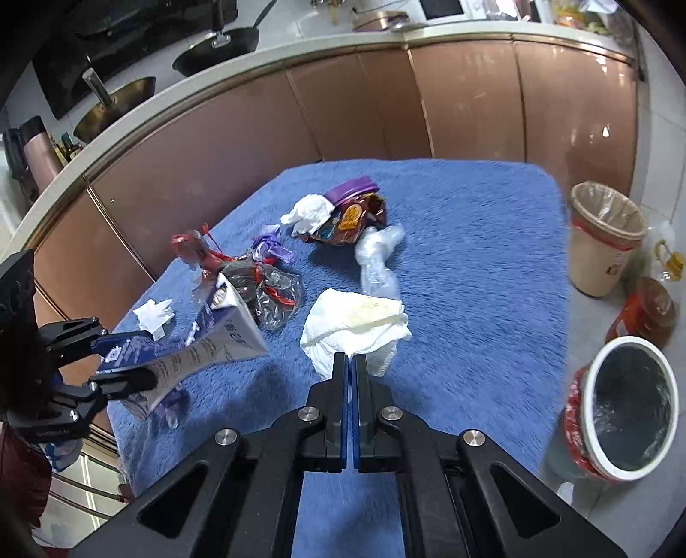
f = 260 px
1. Guess how far the spot at (x=208, y=133) is from the lens. Roughly is fine. Don't use digits.
nineteen inches
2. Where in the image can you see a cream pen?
no cream pen in this image
3. Depth to the spot at (x=423, y=265), please. Roughly is fine. Don't use digits.
nine inches
4. Do you see a crumpled white paper towel anywhere? Reply YES or NO.
YES
